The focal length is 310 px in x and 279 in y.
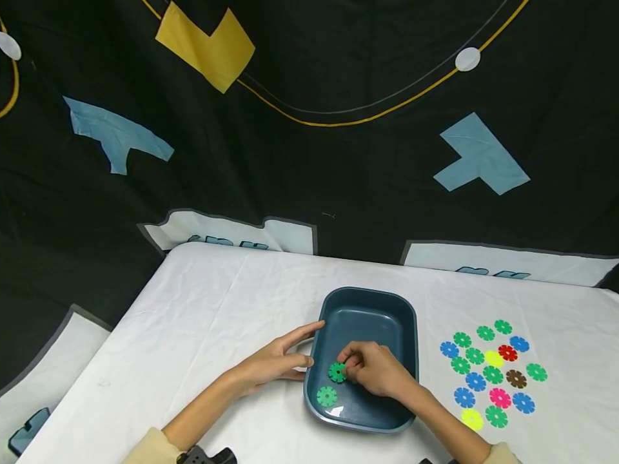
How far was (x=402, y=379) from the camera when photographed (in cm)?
42.0

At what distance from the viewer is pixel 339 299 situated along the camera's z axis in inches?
22.31

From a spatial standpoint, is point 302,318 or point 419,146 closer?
point 419,146

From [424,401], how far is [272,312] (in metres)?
0.31

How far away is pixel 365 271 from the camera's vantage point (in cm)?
69.3

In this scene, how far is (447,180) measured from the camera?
19.45 inches

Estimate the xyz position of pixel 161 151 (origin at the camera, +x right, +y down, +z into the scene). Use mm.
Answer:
(-245, -149, 537)

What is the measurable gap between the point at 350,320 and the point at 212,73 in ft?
1.67

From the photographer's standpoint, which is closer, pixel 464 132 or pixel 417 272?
pixel 464 132

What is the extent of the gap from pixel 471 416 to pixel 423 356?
0.376 ft

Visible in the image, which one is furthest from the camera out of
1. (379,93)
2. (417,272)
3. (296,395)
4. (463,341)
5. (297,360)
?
(417,272)

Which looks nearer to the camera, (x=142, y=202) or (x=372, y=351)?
(x=372, y=351)

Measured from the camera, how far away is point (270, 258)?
718mm

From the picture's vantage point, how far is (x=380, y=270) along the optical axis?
2.276 feet

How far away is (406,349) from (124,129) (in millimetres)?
605

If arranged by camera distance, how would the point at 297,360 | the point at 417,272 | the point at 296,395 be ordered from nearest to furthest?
the point at 297,360
the point at 296,395
the point at 417,272

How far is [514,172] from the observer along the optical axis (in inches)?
18.32

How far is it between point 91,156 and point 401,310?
557 mm

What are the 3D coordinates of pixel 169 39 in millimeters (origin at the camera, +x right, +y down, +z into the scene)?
(-167, -258, 388)

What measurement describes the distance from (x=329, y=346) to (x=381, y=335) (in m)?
0.10

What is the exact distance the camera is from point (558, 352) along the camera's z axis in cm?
53.6

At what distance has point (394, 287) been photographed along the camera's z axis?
0.66 metres

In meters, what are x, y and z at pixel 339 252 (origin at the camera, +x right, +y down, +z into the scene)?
(0.070, 0.052, 0.709)
